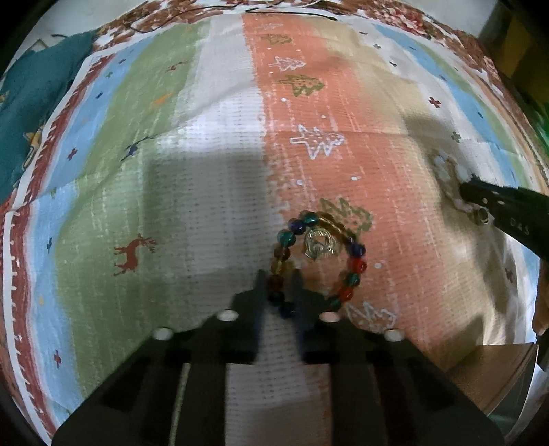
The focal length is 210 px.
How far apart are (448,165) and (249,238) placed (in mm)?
205

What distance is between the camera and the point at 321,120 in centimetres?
15.8

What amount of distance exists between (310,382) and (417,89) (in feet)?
1.094

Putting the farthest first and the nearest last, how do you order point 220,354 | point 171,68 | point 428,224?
point 171,68 > point 428,224 > point 220,354

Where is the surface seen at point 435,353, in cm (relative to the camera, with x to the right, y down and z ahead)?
(11.6, 9.3, 10.0)

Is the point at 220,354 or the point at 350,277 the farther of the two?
the point at 350,277

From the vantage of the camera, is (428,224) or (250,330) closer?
(250,330)

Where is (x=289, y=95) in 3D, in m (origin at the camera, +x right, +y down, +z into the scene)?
(0.010, -0.114, 0.158)

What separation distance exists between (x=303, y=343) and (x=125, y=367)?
64mm

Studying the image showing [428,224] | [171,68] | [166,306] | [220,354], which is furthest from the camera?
[171,68]

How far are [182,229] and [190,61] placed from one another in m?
0.228

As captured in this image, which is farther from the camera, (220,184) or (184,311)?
(220,184)

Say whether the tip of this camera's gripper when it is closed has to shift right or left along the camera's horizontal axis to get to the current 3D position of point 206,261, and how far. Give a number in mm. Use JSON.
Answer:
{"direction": "left", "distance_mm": 42}

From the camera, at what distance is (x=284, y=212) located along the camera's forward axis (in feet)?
0.429

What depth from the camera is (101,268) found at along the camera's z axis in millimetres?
109

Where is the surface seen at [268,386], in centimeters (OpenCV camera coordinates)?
(-0.5, 9.0, 9.4)

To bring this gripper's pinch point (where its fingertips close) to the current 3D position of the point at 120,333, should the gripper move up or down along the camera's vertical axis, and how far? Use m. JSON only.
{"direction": "down", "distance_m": 0.036}

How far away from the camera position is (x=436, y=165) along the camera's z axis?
0.503ft

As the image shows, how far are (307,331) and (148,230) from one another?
0.378 ft

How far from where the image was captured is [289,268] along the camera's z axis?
0.120m

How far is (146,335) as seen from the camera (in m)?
0.099

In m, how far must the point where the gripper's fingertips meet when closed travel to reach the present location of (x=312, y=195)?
0.060

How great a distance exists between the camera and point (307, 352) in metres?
0.063

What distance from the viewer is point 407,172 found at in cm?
14.7

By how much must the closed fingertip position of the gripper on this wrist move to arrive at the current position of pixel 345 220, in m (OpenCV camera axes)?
(0.043, -0.039, 0.001)

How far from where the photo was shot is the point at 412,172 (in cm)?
14.7

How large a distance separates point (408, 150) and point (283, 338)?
0.593 feet
